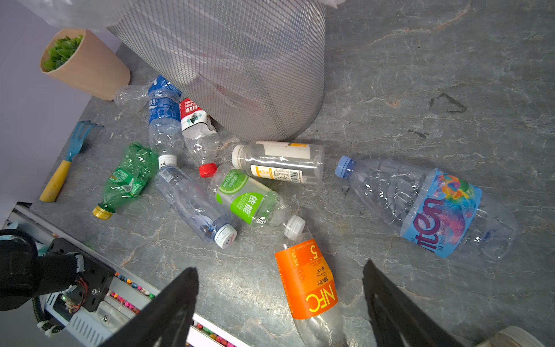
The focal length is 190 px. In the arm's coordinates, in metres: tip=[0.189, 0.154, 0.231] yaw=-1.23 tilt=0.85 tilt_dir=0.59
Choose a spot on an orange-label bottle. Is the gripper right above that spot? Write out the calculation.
Orange-label bottle: at (307, 277)
Going straight down, the gripper lands at: (314, 255)
Error right in the image ≈ -0.011 m
Error up in the image ≈ -0.024 m
Image right, in the arm's axes = (cos(yaw), sin(yaw)) = (cos(-1.23), sin(-1.23)) = (0.334, -0.942)
Image up, in the arm's axes = (-sin(yaw), cos(yaw)) = (0.942, 0.334)
Move = error right * image right + error up * image up = -0.011 * (0.334, -0.942) + (-0.024) * (0.942, 0.334) = (-0.026, 0.002) m
Target = tip + move = (0.189, 0.154) + (-0.026, 0.002) = (0.163, 0.156) m
Distance to move = sqrt((-0.026)^2 + 0.002^2) = 0.026 m
Lined up (within 0.02 m)? 0.026 >= 0.02, so no
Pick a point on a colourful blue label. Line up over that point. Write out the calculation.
Colourful blue label: at (438, 225)
Going straight down, the gripper lands at: (314, 255)
Error right in the image ≈ 0.144 m
Error up in the image ≈ 0.030 m
Image right, in the arm's axes = (cos(yaw), sin(yaw)) = (cos(-1.23), sin(-1.23)) = (0.334, -0.942)
Image up, in the arm's axes = (-sin(yaw), cos(yaw)) = (0.942, 0.334)
Move = error right * image right + error up * image up = 0.144 * (0.334, -0.942) + 0.030 * (0.942, 0.334) = (0.076, -0.126) m
Target = tip + move = (0.189, 0.154) + (0.076, -0.126) = (0.265, 0.028) m
Distance to move = sqrt(0.076^2 + (-0.126)^2) = 0.147 m
Lined up before the move (within 0.02 m)? 0.147 >= 0.02, so no
